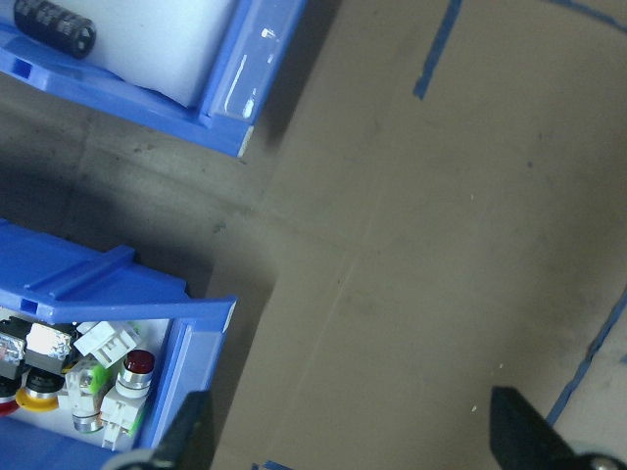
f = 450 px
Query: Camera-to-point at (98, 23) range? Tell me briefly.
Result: That's 34.8 cm.
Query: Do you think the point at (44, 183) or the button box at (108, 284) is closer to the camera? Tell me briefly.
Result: The button box at (108, 284) is closer.
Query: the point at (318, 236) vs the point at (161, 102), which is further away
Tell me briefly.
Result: I'd go with the point at (318, 236).
